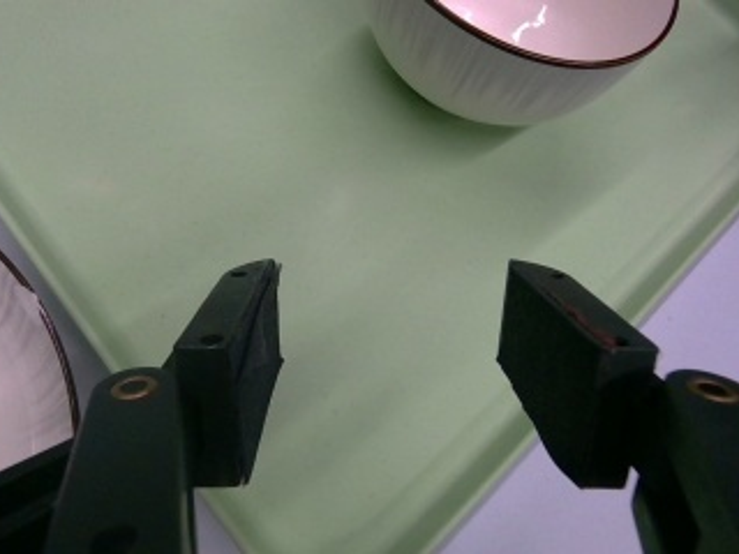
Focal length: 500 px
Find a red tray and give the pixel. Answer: I can't find the red tray in this picture.
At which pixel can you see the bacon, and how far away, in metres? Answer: I can't spot any bacon.
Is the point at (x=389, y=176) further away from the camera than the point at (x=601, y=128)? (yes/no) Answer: No.
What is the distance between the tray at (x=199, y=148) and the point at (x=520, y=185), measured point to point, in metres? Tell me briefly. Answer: Roughly 0.135 meters.
